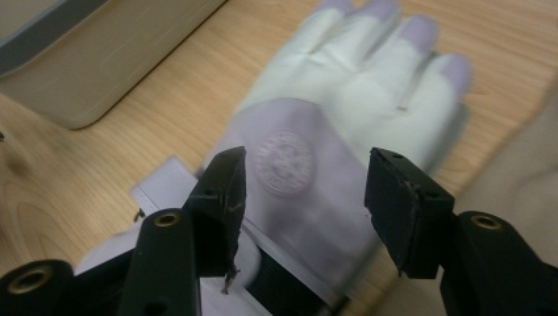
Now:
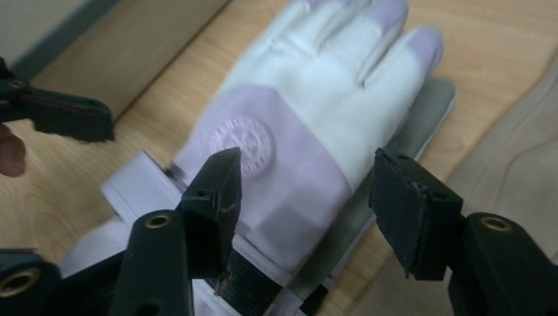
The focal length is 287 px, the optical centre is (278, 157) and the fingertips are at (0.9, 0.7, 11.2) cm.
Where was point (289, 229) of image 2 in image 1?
[329, 246]
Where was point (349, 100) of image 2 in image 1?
[390, 124]
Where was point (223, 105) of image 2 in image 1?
[264, 118]
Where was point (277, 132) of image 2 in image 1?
[318, 150]
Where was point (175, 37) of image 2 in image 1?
[181, 24]
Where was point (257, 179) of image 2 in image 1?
[301, 196]
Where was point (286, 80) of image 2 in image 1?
[327, 97]
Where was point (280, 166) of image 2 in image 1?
[320, 184]
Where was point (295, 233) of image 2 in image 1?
[335, 250]
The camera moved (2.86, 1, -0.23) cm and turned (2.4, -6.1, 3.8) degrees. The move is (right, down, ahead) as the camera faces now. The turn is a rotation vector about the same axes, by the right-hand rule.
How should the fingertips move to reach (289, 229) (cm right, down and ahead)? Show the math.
In image 1: (329, 246)
Lens distortion: small
With the camera's turn undone = (329, 246) rotated by (-2.4, 6.1, -3.8) degrees = (369, 257)
Disparity in x = 369 − 289 = 80 px
Pixels from centre = 369 − 278 = 91 px
Depth = (focal length × move right − pixels from centre × move ahead) / disparity = (287 × 2.86 − 91 × (-0.23)) / 80 = (820.82 − (-20.93)) / 80 = 841.75 / 80 = 10.5 cm
Right of the camera = (x − centre x) × depth / focal length = (289 − 278) × 10.5 / 287 = 0.4 cm
Down from the camera = (y − centre y) × depth / focal length = (229 − 157) × 10.5 / 287 = 2.6 cm
Offset = (right, down, depth) − fingertips = (0.4, 2.6, 10.5) − (0.9, 0.7, 11.2) = (-0.5, 1.9, -0.7) cm
Between the fingers? maybe
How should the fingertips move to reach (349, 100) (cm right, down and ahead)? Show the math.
In image 1: (390, 124)
Lens distortion: small
With the camera's turn undone = (390, 124) rotated by (-2.4, 6.1, -3.8) degrees = (424, 126)
Disparity in x = 424 − 349 = 75 px
Pixels from centre = 424 − 278 = 146 px
Depth = (focal length × move right − pixels from centre × move ahead) / disparity = (287 × 2.86 − 146 × (-0.23)) / 75 = (820.82 − (-33.58)) / 75 = 854.4 / 75 = 11.4 cm
Right of the camera = (x − centre x) × depth / focal length = (349 − 278) × 11.4 / 287 = 2.8 cm
Down from the camera = (y − centre y) × depth / focal length = (100 − 157) × 11.4 / 287 = -2.3 cm
Offset = (right, down, depth) − fingertips = (2.8, -2.3, 11.4) − (0.9, 0.7, 11.2) = (1.9, -3.0, 0.2) cm
Between the fingers? no
